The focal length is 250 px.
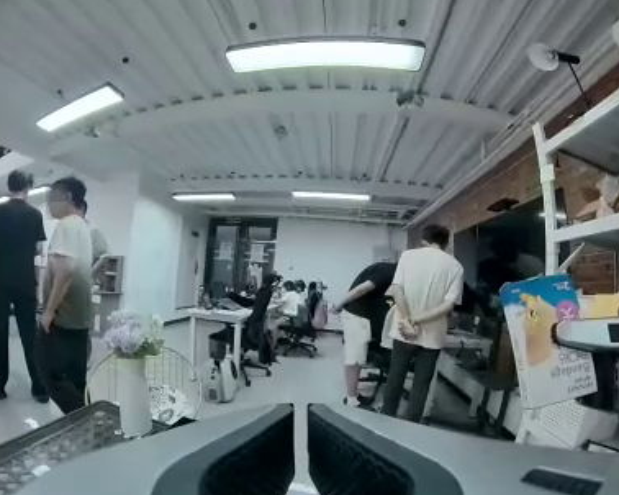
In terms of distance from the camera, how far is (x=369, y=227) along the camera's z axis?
4970 mm

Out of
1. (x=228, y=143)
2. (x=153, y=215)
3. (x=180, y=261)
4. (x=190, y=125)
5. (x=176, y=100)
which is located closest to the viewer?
(x=176, y=100)

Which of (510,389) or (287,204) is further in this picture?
(287,204)

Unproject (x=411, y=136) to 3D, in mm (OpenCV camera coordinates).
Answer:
(1158, -1285, 2691)

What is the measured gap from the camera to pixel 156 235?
162.96 inches

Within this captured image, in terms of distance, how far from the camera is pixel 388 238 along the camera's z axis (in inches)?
193.92

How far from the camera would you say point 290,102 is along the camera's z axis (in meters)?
2.163

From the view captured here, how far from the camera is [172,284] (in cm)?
463.5

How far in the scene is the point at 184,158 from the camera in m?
3.618

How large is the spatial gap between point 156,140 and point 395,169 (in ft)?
11.025

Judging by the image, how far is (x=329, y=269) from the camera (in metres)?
4.857

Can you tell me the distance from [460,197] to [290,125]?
236.9cm

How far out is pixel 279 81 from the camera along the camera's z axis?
6.748ft

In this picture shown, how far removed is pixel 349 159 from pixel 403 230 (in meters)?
2.173

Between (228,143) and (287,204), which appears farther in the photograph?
(287,204)

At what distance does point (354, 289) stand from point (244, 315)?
3.641ft

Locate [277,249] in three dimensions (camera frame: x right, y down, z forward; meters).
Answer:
(-0.641, 0.044, 4.979)

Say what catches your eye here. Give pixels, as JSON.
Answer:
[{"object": "bandage box", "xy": [544, 346]}]
